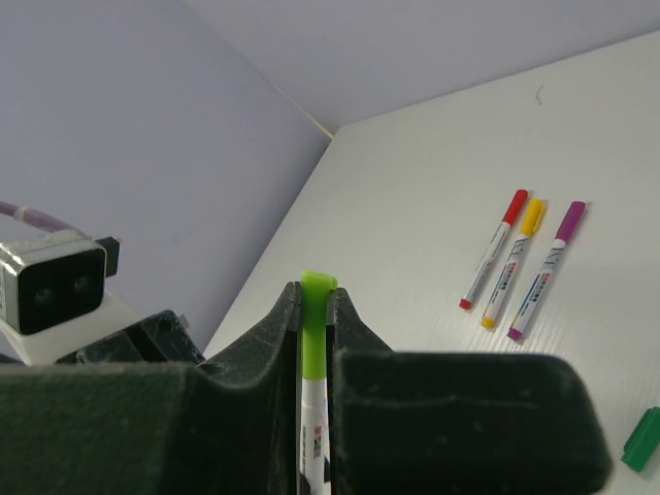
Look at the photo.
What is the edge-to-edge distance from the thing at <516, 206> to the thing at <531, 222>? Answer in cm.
1.5
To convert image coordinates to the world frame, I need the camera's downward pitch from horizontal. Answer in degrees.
30
